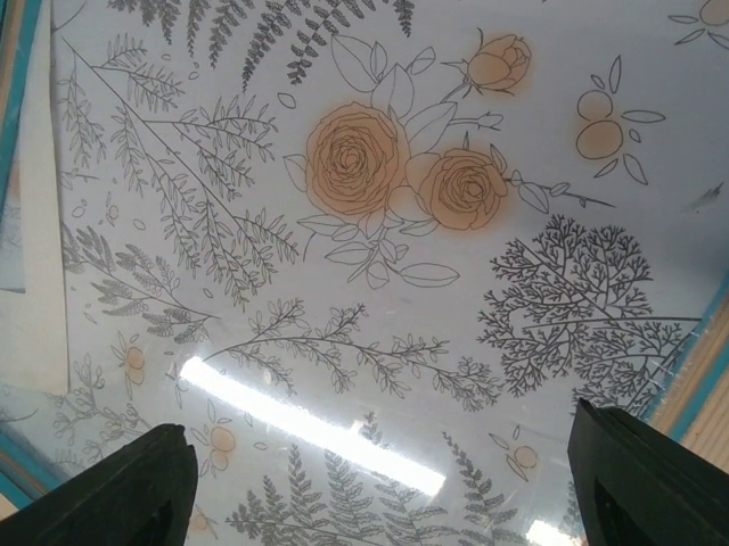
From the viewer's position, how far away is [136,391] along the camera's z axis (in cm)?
22.8

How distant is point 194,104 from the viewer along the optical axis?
200mm

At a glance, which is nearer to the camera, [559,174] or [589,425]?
[589,425]

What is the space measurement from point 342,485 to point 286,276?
83mm

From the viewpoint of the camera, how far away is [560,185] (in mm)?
148

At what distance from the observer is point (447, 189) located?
162mm

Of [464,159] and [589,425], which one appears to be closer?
[589,425]

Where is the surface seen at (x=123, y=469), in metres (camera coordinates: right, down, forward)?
(-0.034, 0.028, 0.070)

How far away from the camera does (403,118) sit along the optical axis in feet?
0.544

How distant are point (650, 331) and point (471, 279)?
0.180 ft

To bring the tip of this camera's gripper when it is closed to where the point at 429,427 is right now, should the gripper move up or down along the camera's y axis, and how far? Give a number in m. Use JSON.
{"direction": "down", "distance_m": 0.020}

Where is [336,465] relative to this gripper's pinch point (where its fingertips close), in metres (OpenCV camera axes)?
(-0.014, 0.040, 0.093)

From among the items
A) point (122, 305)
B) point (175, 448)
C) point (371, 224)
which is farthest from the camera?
point (122, 305)

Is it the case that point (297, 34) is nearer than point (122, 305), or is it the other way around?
point (297, 34)

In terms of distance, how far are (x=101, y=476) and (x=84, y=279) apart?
0.638 ft

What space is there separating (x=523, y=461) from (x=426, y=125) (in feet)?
0.379

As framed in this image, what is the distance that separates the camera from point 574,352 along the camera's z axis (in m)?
0.150

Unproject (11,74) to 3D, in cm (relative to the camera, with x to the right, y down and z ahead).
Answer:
(-17.2, -9.7, 23.9)

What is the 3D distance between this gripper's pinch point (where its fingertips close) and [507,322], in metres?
0.078

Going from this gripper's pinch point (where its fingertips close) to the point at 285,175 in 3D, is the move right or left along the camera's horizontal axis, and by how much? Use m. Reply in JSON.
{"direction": "left", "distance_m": 0.033}

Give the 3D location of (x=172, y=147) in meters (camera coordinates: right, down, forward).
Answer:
(-0.081, -0.053, 0.206)

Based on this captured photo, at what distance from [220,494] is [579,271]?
0.174m

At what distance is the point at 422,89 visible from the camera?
0.162 metres

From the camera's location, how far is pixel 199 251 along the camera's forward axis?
205mm

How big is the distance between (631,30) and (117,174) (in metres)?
0.205

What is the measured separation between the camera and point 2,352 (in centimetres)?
26.4

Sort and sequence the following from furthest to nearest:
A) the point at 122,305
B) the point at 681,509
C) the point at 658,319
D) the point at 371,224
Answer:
the point at 122,305 > the point at 371,224 > the point at 658,319 > the point at 681,509
